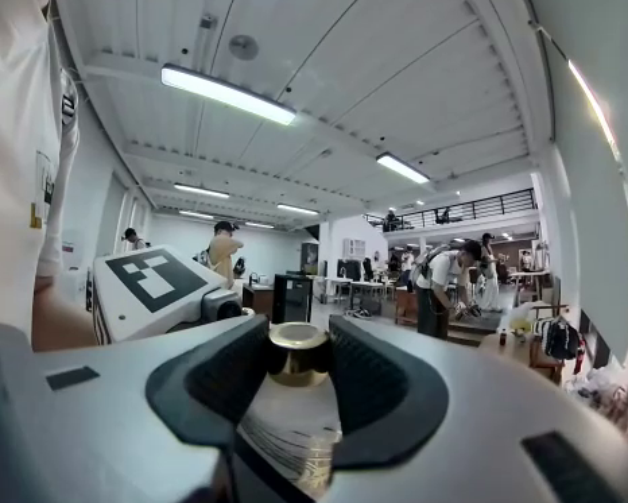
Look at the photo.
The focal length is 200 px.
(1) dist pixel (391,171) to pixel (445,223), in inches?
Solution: About 104 in
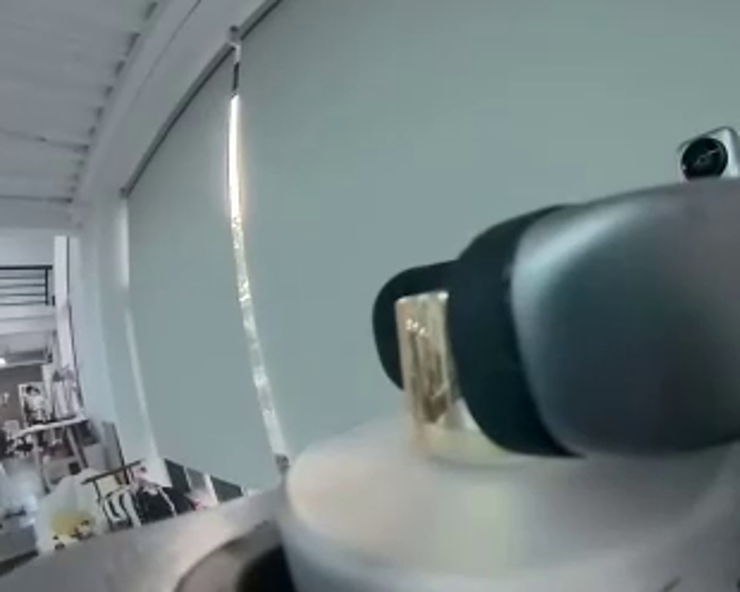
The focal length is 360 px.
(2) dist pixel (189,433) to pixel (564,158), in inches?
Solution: About 81 in
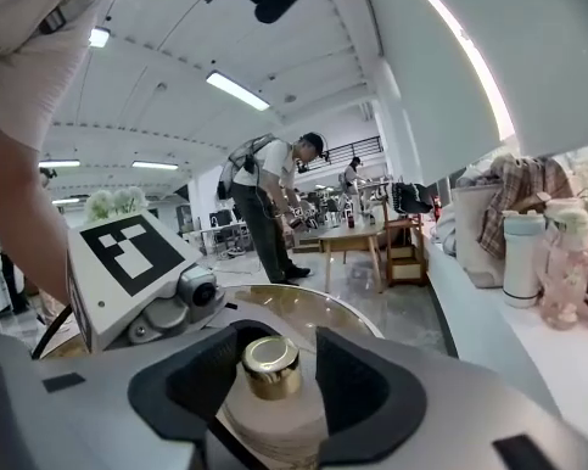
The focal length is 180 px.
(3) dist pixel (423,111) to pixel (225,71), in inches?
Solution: About 99 in
